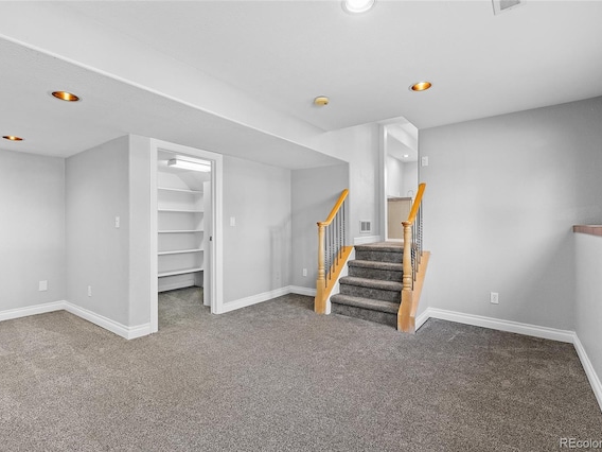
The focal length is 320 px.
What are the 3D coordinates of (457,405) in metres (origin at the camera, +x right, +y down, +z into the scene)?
(0.97, 1.12, 2.06)

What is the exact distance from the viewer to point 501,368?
2586 mm

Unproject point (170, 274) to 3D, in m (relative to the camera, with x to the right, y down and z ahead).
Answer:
(-2.14, 0.79, 5.21)

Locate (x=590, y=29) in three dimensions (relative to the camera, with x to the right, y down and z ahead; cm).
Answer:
(176, -119, 204)

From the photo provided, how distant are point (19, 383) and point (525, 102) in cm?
487

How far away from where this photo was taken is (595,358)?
234 centimetres

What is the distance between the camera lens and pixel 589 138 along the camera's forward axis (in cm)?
314

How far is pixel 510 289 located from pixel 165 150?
4002mm

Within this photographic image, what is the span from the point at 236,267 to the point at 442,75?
127 inches

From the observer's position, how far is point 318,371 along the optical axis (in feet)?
8.20

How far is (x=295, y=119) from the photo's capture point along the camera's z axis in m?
3.61

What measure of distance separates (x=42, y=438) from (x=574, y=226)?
14.3 feet

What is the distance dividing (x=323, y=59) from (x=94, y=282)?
3464 mm

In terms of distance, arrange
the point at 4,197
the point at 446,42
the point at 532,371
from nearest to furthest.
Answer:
the point at 446,42 → the point at 532,371 → the point at 4,197

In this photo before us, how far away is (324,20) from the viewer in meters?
1.90

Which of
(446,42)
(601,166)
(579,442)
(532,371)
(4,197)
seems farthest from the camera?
(4,197)

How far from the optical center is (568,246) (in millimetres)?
3234

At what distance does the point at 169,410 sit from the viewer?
1968mm

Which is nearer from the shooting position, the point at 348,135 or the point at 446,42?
the point at 446,42

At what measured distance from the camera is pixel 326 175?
4.99 meters

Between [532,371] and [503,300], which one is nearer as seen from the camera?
[532,371]

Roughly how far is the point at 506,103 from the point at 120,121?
361cm

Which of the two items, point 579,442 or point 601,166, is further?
point 601,166
